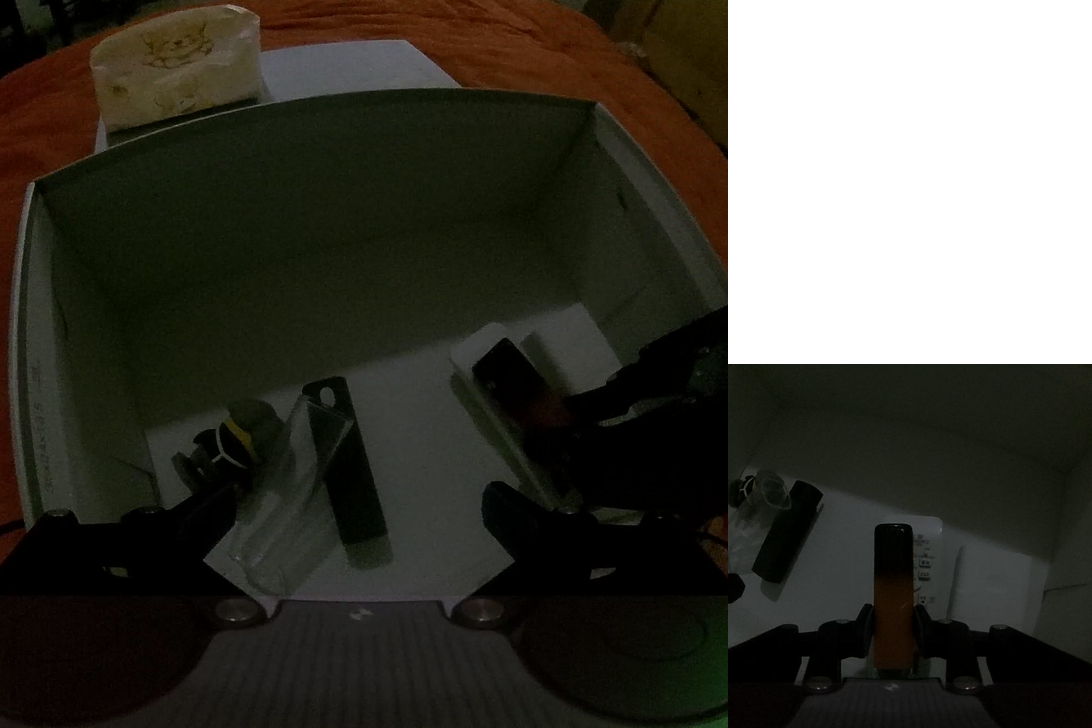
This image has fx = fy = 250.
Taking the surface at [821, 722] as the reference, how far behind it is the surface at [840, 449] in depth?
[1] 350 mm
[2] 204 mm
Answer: 2
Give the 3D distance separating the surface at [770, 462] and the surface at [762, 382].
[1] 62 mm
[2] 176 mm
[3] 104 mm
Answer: 3
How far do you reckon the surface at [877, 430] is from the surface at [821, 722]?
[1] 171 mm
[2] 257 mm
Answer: 2
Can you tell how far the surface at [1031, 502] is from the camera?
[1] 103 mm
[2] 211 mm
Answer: 2
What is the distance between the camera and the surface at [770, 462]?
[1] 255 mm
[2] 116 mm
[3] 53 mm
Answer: 1
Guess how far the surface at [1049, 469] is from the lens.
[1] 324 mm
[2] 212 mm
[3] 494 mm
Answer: 2
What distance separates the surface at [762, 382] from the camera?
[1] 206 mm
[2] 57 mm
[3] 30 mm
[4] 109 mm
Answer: 1
